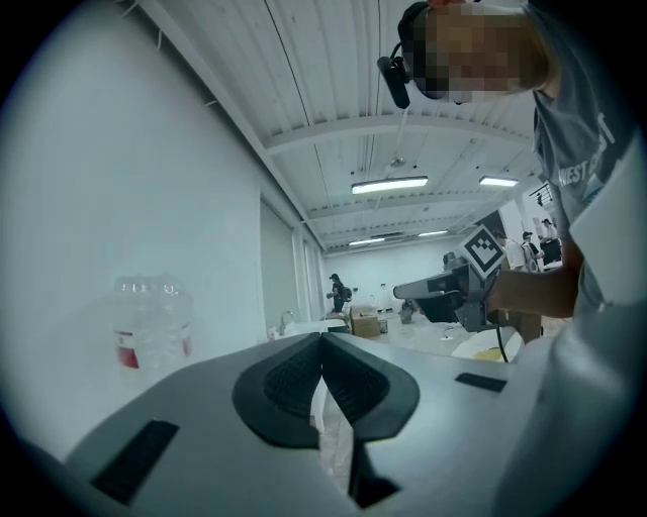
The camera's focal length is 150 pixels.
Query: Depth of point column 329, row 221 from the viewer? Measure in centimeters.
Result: 375.8 centimeters or so.
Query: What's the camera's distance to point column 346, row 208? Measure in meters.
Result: It's about 3.060 meters away.
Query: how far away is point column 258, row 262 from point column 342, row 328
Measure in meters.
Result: Roughly 1.585 meters in a straight line.
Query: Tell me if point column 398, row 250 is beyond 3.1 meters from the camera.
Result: Yes
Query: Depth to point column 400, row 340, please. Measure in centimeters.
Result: Looks like 257.3 centimeters.
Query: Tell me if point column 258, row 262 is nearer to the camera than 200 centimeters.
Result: Yes
